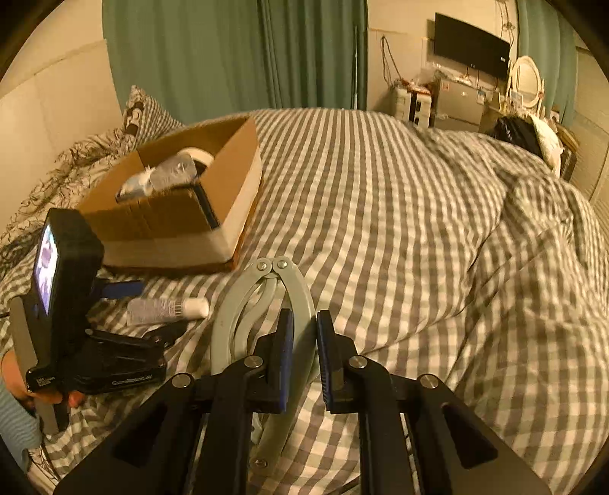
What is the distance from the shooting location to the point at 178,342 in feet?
0.598

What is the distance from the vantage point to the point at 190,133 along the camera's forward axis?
0.285 meters

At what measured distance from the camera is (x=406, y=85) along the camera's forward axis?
1.335 m

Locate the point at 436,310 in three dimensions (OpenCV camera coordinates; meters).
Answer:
(0.124, 0.051, 0.192)

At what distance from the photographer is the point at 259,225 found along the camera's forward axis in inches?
10.88

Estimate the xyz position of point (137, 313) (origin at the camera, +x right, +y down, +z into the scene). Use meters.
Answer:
(-0.187, 0.066, 0.211)

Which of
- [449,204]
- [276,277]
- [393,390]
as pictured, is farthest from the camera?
[449,204]

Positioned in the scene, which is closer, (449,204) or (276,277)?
(276,277)

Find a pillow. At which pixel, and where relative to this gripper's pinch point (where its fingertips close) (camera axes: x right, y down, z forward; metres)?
(145, 110), offset (-0.479, -0.474, 0.355)

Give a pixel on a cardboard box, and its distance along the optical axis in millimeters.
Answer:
[183,216], 177 millimeters

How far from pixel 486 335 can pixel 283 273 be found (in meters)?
0.186

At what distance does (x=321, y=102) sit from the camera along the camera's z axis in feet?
6.081

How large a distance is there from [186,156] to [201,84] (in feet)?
4.038

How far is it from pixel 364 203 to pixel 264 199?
0.433ft

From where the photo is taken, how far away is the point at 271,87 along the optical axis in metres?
1.772

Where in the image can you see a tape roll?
(197, 155)

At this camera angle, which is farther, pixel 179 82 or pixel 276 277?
pixel 179 82

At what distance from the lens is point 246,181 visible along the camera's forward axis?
254mm

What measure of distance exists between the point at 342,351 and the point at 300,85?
2.326 meters

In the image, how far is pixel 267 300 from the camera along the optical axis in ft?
0.442
